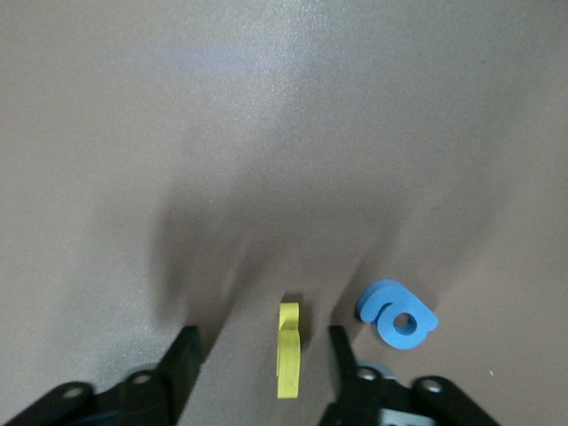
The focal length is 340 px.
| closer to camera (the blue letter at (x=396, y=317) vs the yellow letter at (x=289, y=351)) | yellow letter |
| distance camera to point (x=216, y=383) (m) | 0.158 |
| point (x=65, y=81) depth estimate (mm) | 133 |
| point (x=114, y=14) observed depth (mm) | 131 |
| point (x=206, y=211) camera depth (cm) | 14.5 |
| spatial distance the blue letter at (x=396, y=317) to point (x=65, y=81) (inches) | 6.7 |
